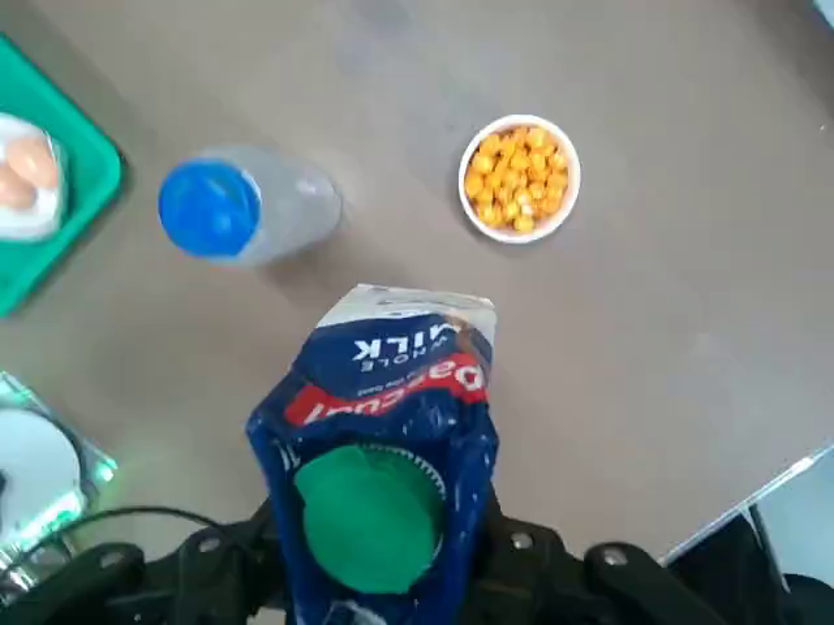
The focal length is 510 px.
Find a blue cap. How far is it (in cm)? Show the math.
Location: (210, 205)
Endpoints: (159, 208), (259, 208)
Span in pixels = 259 - 159 = 100 px
Physical span ≈ 6.4 cm
Depth = focal length × physical span / span in pixels = 510 × 6.4 / 100 = 32.6 cm
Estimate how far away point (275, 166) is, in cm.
39.0
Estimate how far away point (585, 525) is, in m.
0.637
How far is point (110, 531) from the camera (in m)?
0.661
